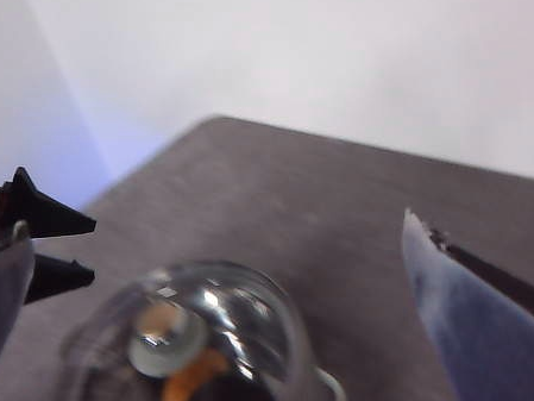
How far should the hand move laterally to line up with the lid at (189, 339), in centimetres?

left: 2.7 centimeters

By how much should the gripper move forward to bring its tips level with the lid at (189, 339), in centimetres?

25.1 centimeters

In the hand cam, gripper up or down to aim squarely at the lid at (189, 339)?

down

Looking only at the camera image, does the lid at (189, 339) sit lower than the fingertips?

yes

